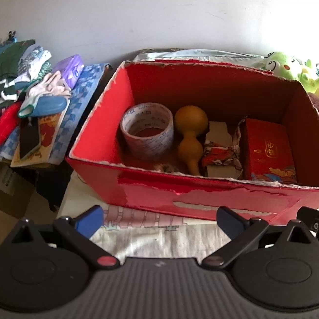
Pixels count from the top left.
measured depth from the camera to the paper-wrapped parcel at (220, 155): 10 in.
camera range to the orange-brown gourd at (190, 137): 11 in.
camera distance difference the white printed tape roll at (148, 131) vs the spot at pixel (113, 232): 4 in.
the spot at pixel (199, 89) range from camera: 11 in.
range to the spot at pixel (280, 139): 10 in.
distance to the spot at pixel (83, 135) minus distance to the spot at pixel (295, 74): -6 in.
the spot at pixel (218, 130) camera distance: 11 in.
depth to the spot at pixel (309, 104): 7 in.
